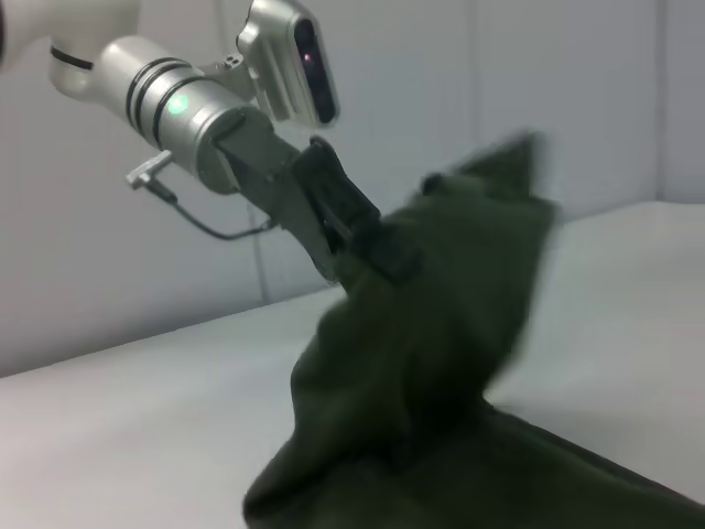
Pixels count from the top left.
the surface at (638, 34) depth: 1145mm
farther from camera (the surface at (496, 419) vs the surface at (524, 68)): The surface at (524, 68)
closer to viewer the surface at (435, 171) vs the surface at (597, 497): The surface at (597, 497)
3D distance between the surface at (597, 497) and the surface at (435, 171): 704mm
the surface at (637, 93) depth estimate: 1176mm
